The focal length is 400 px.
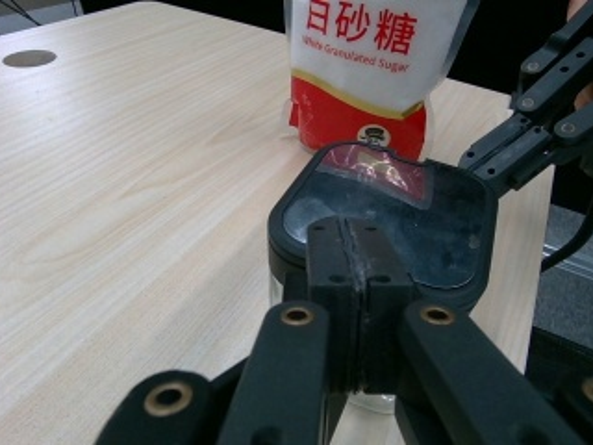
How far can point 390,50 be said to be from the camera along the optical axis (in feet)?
0.77

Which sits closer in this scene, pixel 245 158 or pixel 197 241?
pixel 197 241

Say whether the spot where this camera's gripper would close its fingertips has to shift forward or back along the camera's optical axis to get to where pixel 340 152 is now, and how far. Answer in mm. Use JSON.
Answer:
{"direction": "forward", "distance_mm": 50}

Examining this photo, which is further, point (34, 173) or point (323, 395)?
point (34, 173)

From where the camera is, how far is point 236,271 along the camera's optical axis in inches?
9.08

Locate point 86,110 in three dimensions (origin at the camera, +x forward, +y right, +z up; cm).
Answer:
(35.5, -18.3, 9.8)

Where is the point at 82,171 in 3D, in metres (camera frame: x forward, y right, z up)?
(0.290, -0.152, 0.036)

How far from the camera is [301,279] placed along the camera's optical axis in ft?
0.31

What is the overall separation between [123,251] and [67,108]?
0.632 feet

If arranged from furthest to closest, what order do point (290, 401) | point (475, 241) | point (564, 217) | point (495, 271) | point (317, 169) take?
point (564, 217)
point (495, 271)
point (317, 169)
point (475, 241)
point (290, 401)

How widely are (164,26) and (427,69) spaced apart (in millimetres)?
418

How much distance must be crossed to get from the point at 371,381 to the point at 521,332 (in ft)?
0.56

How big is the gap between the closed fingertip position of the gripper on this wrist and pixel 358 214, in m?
0.02

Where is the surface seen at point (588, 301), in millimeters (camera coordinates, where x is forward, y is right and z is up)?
(1012, 758, -205)

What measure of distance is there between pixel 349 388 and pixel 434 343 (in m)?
0.03

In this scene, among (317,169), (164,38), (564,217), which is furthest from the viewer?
(564,217)

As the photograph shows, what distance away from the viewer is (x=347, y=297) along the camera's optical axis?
0.08 metres

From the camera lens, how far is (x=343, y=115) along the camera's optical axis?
0.28 metres

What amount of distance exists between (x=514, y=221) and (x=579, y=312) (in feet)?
3.05

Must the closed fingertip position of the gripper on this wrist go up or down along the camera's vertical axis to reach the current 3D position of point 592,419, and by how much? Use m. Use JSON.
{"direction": "down", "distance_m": 0.018}

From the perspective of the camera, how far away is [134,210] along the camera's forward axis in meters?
0.26

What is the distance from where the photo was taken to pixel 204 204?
0.890ft

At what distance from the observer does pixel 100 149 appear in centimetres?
31.2

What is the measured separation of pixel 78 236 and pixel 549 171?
358 millimetres

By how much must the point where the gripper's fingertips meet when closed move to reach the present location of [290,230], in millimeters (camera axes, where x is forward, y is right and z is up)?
(4, -15, 5)

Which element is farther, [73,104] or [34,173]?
[73,104]

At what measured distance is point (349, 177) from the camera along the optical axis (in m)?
0.15
